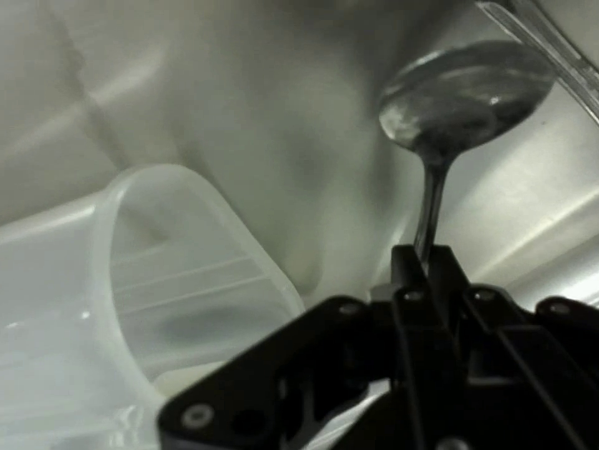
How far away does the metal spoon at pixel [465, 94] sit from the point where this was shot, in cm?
About 13.2cm.

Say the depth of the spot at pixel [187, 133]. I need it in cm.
Estimated at 17.9cm.

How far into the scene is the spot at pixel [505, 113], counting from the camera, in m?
The spot at pixel [505, 113] sits about 0.134m away.

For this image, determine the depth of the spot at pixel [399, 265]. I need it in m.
The depth is 0.151m.

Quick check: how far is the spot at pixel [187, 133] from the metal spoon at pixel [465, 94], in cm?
Somewhere around 10.3cm.

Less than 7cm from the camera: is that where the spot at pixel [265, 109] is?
Nope

